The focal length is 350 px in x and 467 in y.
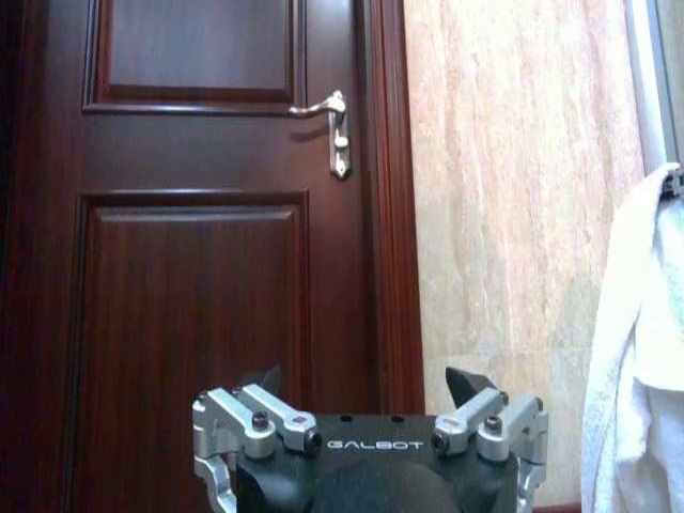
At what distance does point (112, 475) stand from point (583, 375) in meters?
0.867

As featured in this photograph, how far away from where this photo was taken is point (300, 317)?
692 mm

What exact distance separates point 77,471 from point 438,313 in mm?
678

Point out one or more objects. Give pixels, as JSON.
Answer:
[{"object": "towel", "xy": [641, 354]}]

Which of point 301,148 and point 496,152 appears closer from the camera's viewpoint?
point 496,152

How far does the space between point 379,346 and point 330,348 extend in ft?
0.406

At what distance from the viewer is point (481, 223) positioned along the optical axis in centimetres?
65.1

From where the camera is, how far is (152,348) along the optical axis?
653mm

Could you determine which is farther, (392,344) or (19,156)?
(19,156)

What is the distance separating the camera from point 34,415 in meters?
0.613

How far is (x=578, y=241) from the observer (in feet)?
2.190

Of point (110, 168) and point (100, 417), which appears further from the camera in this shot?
point (110, 168)

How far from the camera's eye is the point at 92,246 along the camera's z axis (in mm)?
662

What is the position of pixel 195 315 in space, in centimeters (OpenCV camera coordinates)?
(-29.6, 8.6, 67.0)

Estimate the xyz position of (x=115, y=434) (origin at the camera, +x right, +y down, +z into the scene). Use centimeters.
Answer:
(-42.4, 24.4, 62.7)

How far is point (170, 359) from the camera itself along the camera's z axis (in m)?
0.655

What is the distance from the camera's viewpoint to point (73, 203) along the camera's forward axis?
667 mm

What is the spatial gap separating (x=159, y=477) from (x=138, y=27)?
68.0 centimetres
